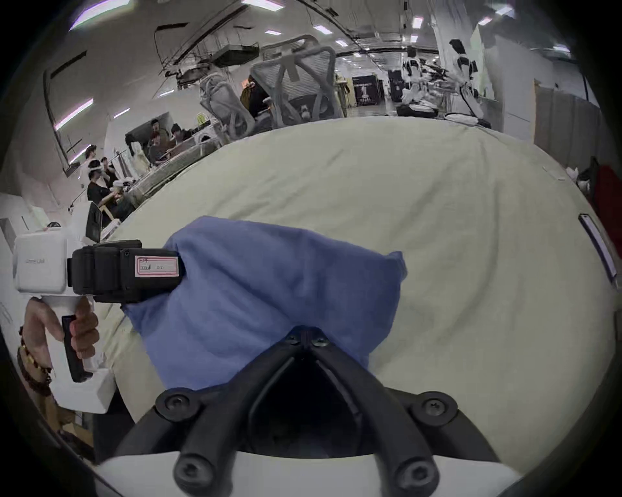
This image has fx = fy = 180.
Depth estimate for the spot at column 313, row 91, please. Use inches. Close to 33.0 in.
As seen in the photo, which lies farther from the camera: the spot at column 215, row 141 or the spot at column 271, row 337? The spot at column 215, row 141 is further away.
I'm wondering how far the spot at column 304, row 221 is from the spot at column 271, row 337. Use inches. It's about 5.1 in.
Say the depth of the spot at column 248, row 225. Use inches. Around 5.7 in.
Quick sanity check: the spot at column 347, row 320 more than 2 in out from the camera? Return a boolean. True
Is the spot at column 304, row 221 or is the spot at column 277, row 278 the farther one from the camera? Farther: the spot at column 304, row 221
What's the length of the vector from the spot at column 277, row 278 to the spot at column 215, row 141, in inches? 95.7 in or so.
